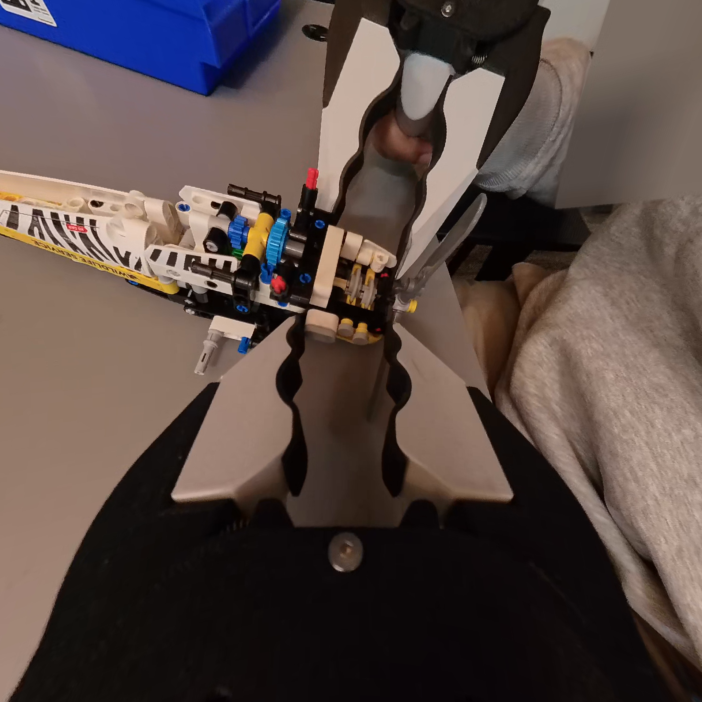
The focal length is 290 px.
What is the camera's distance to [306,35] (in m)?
0.317

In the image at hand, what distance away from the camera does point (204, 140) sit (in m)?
0.228

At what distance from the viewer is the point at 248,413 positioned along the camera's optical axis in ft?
0.268

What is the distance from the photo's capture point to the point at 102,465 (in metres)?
0.134

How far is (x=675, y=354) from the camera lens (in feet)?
0.590

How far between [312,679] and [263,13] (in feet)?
1.356

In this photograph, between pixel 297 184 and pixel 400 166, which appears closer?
pixel 297 184

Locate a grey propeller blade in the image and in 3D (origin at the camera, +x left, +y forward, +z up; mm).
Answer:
[444,243], at (-42, 132, 48)

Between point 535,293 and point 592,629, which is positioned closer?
point 592,629

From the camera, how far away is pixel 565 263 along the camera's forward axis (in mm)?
348

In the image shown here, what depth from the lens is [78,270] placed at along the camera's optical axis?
16.9 centimetres

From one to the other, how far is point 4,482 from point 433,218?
227 mm

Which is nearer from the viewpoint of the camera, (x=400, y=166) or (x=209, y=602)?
(x=209, y=602)

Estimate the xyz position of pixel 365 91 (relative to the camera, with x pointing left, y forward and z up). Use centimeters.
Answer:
(-0.7, 13.8, 12.2)

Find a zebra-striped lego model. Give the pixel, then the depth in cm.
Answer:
[265,246], 12.7 cm

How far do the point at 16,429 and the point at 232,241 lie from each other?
131 mm

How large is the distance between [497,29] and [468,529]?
19.8cm

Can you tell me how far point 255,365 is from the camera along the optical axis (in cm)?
10.1

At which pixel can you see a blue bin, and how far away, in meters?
(152, 34), 0.214 meters

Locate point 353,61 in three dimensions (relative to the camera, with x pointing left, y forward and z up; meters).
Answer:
(-0.001, 0.136, 0.134)
